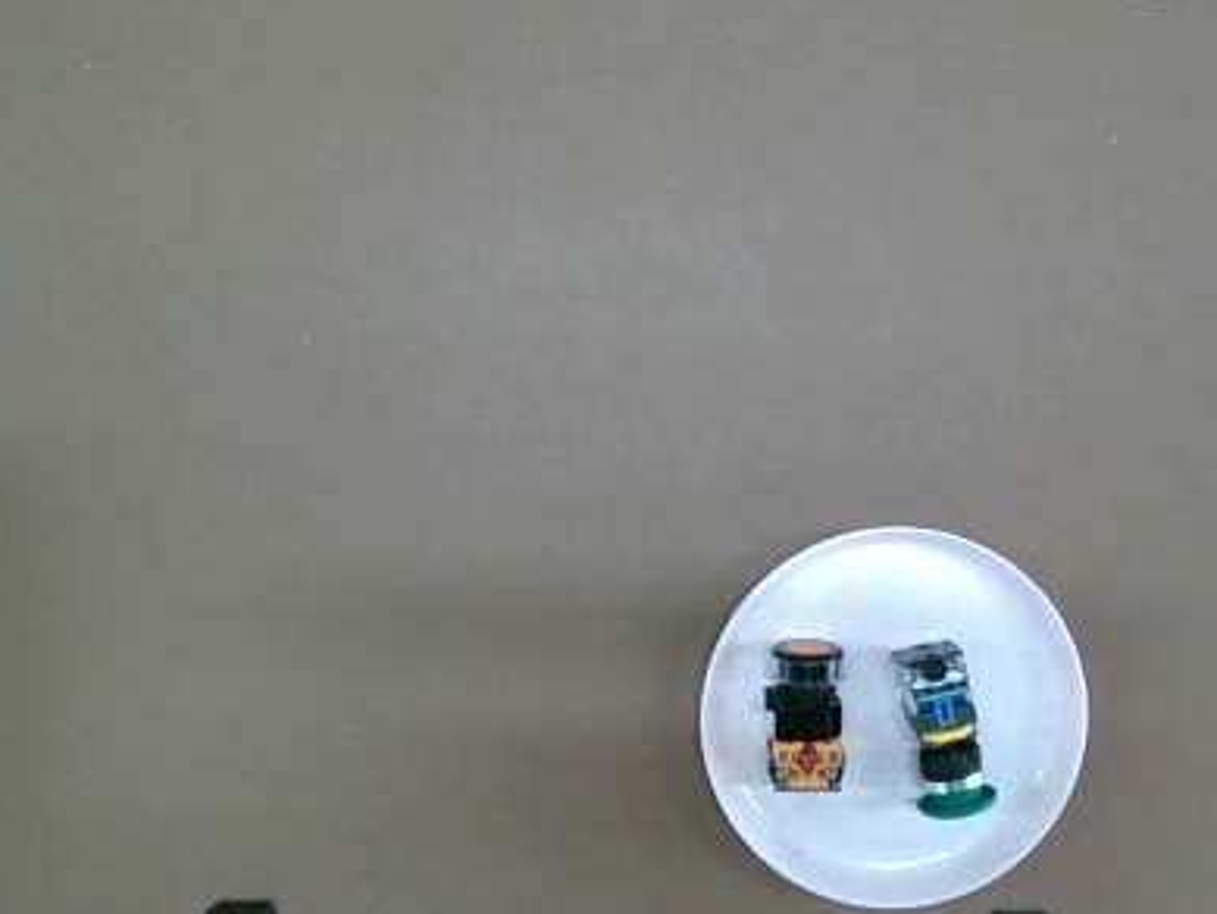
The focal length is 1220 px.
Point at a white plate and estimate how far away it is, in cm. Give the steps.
Pixel: (880, 590)
Edge pixels: (702, 716), (1087, 716)
Span in the image = 1087 − 702 = 385 px
Real span ≈ 18.5 cm
Depth = focal length × real span / span in the image = 1220 × 18.5 / 385 = 58.6 cm
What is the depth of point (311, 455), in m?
0.58
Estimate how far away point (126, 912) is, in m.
0.59
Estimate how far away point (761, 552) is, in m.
0.59
